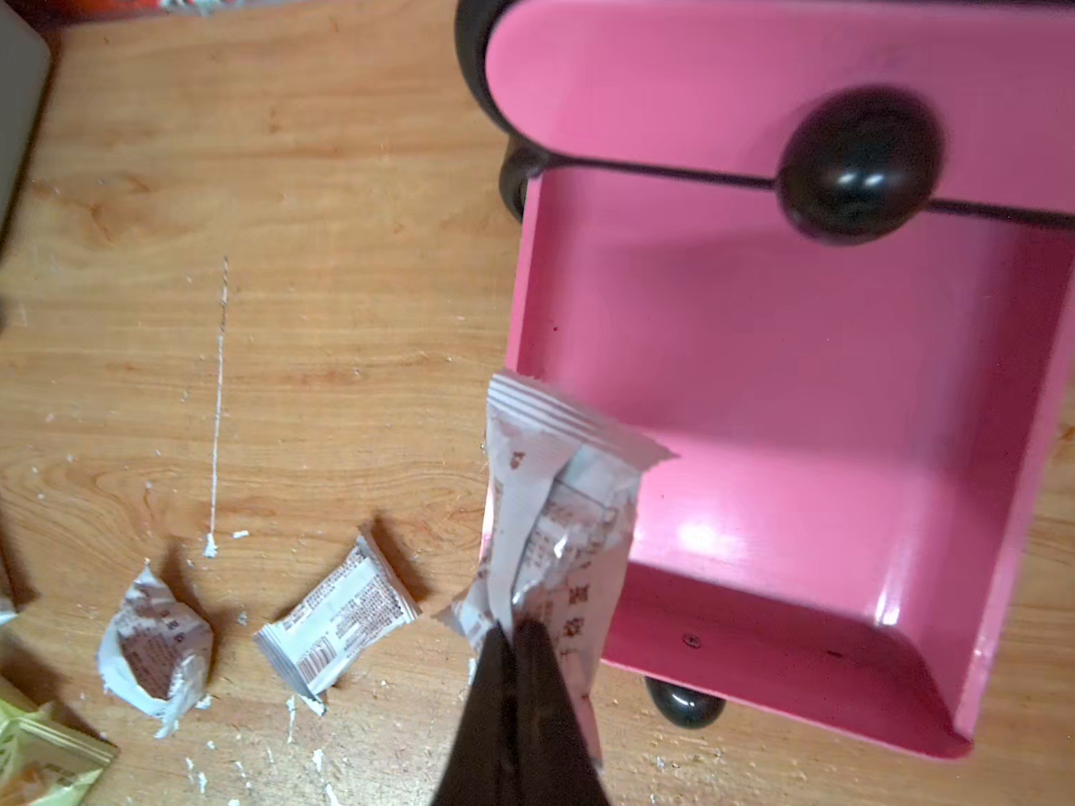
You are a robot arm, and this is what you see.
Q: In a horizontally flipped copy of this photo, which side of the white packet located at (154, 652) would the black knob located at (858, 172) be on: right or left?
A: Left
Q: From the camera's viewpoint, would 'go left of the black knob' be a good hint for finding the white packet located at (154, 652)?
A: Yes
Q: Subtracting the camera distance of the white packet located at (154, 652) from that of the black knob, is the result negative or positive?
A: Negative
